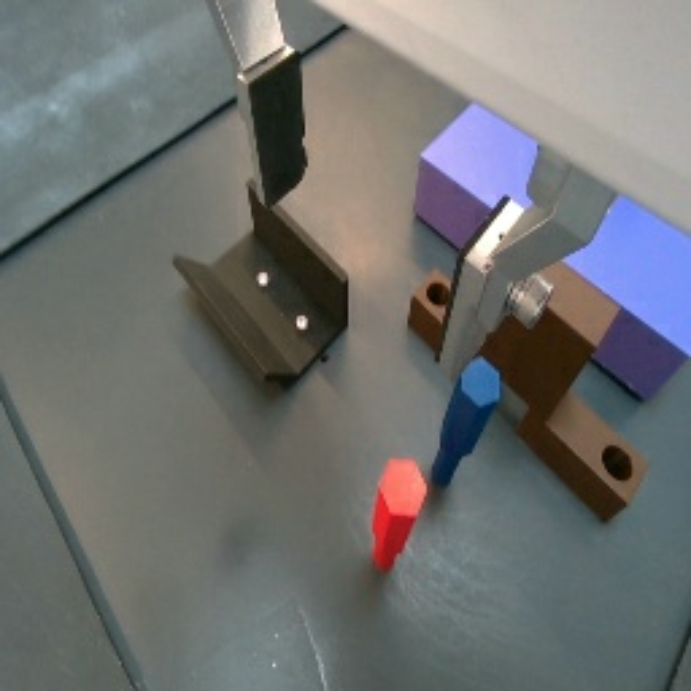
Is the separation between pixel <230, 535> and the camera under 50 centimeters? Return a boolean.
True
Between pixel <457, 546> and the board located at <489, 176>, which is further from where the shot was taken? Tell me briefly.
The board located at <489, 176>.
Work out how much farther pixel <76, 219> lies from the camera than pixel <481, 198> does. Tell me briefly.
It's 6.5 centimeters farther away.
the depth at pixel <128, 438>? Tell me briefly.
Its depth is about 31.4 centimeters.
